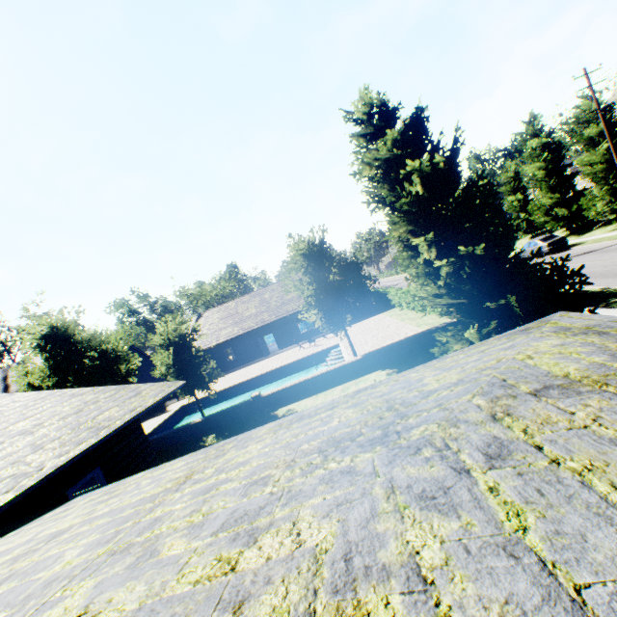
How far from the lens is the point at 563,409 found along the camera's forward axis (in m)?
1.85

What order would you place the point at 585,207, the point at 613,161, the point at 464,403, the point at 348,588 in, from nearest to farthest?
the point at 348,588, the point at 464,403, the point at 613,161, the point at 585,207

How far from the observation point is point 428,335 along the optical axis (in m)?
15.2

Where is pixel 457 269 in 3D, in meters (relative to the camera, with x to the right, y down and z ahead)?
(4.76, -1.25, 9.85)

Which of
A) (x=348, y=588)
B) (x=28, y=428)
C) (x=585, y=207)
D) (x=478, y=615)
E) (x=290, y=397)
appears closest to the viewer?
(x=478, y=615)

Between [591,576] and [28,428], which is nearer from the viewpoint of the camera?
[591,576]

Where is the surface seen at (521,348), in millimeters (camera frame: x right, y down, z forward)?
(2188, 412, 3176)

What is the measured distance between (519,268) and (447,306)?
2.21 metres

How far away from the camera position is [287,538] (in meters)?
1.33

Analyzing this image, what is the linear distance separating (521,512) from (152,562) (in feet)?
5.79

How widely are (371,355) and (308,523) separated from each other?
47.2ft

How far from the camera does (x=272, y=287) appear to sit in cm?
3997

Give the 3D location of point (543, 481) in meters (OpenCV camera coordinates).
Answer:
(1.00, 0.73, 1.31)

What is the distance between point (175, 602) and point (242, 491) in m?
0.99

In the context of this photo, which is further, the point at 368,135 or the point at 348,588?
the point at 368,135

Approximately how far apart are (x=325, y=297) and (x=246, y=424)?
24.1ft

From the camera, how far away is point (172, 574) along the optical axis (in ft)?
4.64

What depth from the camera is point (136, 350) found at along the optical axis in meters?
43.1

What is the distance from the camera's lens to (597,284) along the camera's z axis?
14414 mm

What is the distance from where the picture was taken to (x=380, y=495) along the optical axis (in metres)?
1.42

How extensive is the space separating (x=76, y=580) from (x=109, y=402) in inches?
327

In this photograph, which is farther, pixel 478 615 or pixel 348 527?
pixel 348 527

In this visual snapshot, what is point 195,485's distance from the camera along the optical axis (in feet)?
9.30
